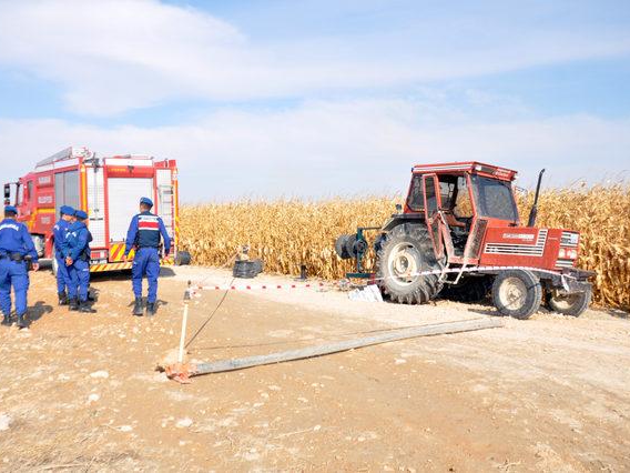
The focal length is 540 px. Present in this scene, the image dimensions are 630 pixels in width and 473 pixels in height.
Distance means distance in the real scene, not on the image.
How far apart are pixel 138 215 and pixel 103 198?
4.13 metres

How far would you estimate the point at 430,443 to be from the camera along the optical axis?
3.85 metres

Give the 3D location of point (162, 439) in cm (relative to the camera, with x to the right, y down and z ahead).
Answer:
(-112, 149, 393)

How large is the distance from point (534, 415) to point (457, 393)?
70cm

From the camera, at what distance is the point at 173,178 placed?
12.9 meters

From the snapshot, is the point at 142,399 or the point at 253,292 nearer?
the point at 142,399

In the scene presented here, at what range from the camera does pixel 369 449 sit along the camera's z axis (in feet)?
12.3

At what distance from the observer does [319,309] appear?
9.20 m

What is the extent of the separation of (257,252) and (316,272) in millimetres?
2283

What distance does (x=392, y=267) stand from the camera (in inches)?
392

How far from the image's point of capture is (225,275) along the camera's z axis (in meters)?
14.5

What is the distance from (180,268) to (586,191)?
442 inches

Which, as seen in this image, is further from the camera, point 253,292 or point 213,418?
point 253,292

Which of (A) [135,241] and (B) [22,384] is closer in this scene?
(B) [22,384]

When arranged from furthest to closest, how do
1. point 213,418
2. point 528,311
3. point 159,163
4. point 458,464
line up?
1. point 159,163
2. point 528,311
3. point 213,418
4. point 458,464

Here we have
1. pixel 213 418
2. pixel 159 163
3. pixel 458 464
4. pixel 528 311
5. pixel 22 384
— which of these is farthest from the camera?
pixel 159 163

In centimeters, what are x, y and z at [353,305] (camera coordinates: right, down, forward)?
(68, 123, 952)

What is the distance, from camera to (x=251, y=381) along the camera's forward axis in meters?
5.16

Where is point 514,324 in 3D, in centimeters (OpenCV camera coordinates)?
(286, 127, 779)

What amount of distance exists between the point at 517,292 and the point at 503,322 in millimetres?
840

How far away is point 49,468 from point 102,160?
9.65 metres

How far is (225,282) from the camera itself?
1284 centimetres

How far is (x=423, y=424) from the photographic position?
4.17 metres
